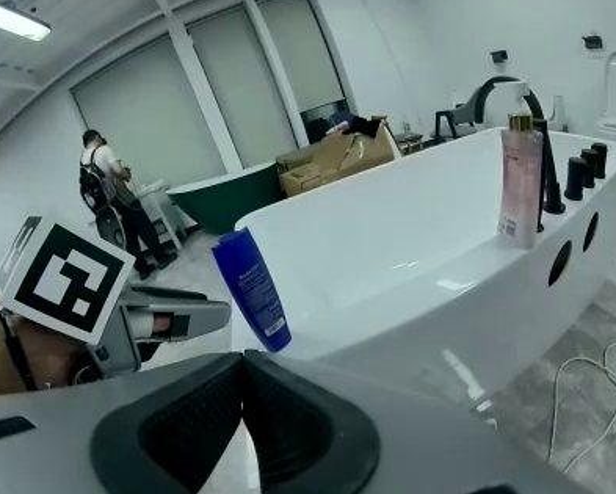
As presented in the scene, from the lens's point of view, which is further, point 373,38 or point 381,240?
point 373,38

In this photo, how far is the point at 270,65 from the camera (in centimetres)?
245.6

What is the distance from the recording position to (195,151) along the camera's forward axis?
8.566 feet

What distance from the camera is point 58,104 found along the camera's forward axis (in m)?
1.650

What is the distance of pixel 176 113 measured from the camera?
7.720ft

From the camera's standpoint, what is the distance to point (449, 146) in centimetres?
98.8

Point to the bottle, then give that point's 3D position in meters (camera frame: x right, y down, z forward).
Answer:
[253, 287], at (-0.062, 0.048, 0.270)

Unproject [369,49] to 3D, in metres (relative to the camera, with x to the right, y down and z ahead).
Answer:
(0.946, -2.538, 2.622)

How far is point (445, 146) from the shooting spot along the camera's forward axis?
989mm

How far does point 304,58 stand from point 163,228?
280.4 centimetres

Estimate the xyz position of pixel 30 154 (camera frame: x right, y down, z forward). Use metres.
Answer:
(-3.698, -1.286, 1.688)

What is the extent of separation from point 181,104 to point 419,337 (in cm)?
321.0

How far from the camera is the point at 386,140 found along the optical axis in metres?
1.678

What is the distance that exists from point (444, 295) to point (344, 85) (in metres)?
3.354

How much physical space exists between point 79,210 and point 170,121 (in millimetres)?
1810

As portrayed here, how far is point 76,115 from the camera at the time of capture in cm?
180.4

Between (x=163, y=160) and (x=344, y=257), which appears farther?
(x=163, y=160)

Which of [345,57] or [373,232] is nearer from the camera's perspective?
[373,232]
